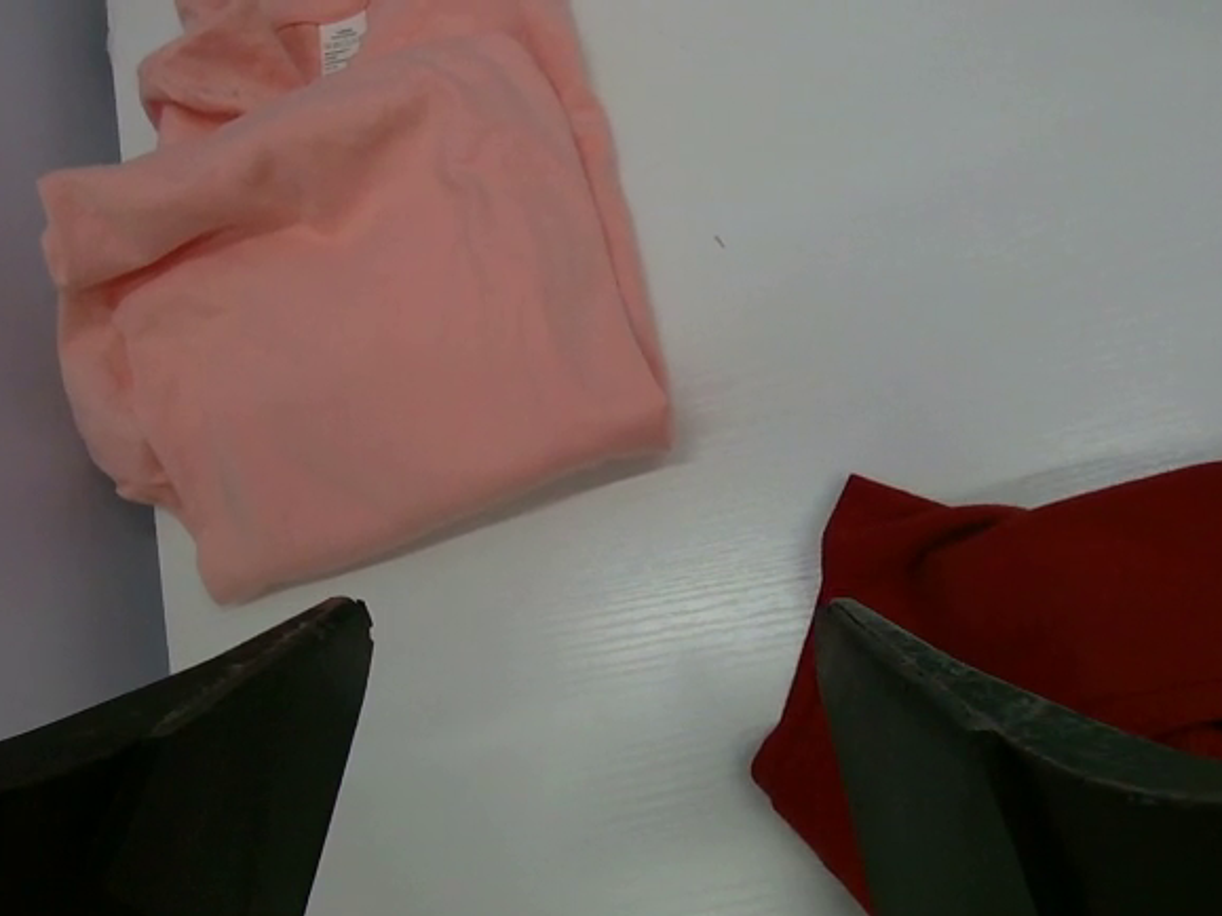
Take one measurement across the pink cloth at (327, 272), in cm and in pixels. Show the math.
Real span ≈ 24.6 cm
Edge pixels: (59, 335), (624, 204)
Apparent span = √((624 - 59)² + (335 - 204)²) = 580 px
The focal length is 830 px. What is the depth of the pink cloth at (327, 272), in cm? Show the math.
Distance = focal length × real span / apparent span = 830 × 24.6 / 580 = 35.2 cm
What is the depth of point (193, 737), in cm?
9.1
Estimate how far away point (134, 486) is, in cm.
35.5
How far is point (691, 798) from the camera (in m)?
0.303
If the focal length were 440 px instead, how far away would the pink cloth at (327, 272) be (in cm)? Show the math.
Distance = focal length × real span / apparent span = 440 × 24.6 / 580 = 18.7 cm
